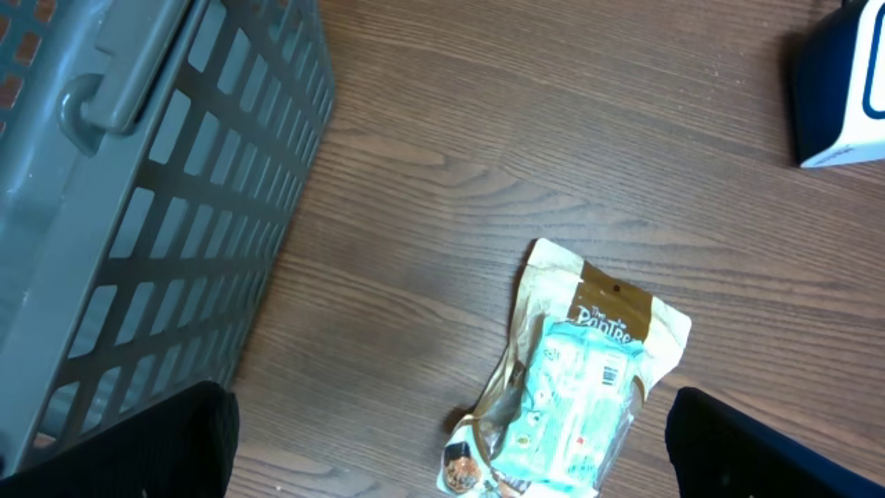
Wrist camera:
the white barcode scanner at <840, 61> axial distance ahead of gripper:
12in
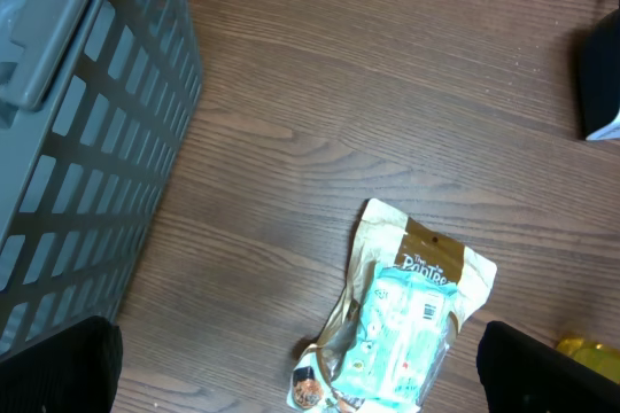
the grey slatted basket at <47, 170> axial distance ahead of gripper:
3in
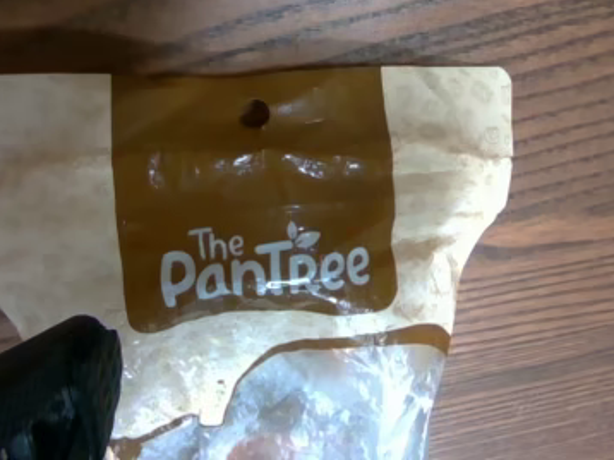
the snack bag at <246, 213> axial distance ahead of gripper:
2in
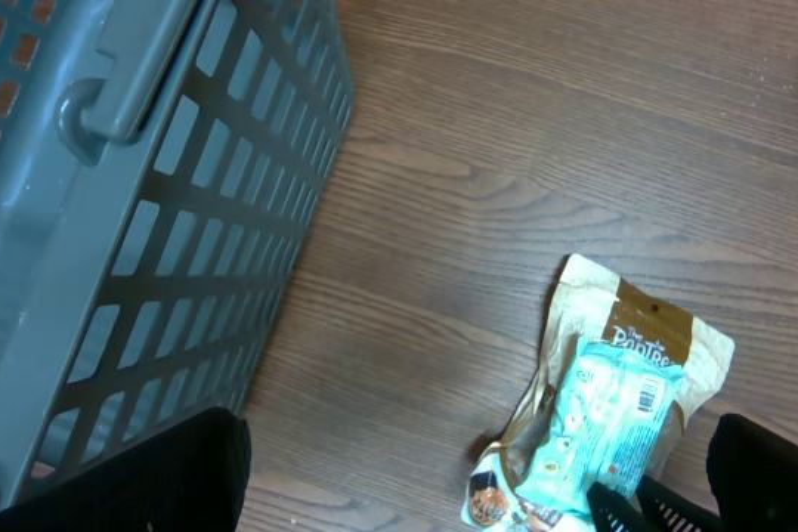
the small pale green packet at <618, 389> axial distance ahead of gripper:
8in
